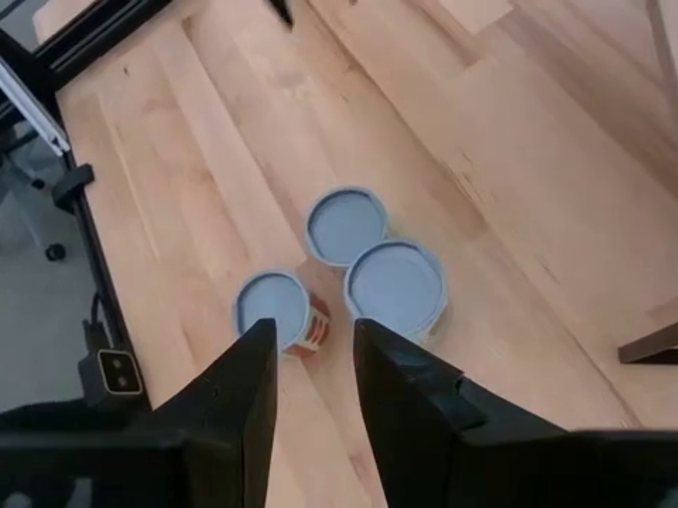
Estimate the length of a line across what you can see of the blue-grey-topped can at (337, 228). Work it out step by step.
Actual size ≈ 6.3 cm
Endpoints: (309, 251), (376, 199)
Size in the image = √((376 - 309)² + (251 - 199)²) = 85 px
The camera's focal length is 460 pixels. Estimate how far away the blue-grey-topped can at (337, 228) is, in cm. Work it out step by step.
Distance = focal length · actual size / size in the image = 460 · 6.3 / 85 = 34.1 cm
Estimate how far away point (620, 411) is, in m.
0.295
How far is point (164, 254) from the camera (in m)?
0.473
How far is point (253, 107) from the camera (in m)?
0.485
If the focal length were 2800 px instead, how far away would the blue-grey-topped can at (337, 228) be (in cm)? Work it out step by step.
Distance = focal length · actual size / size in the image = 2800 · 6.3 / 85 = 207.5 cm
